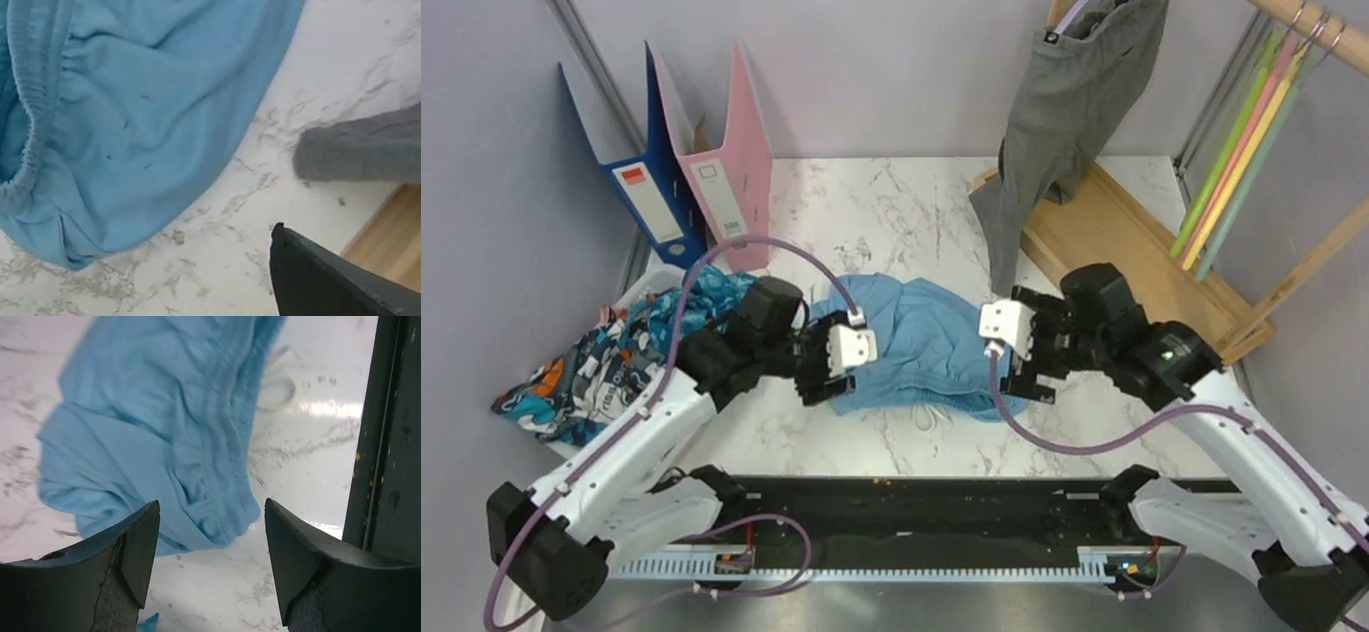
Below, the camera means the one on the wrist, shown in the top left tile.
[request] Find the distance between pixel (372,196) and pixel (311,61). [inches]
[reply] 5.2 inches.
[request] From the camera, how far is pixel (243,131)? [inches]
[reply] 14.9 inches.
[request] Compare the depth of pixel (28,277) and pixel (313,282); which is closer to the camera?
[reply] Pixel (313,282).
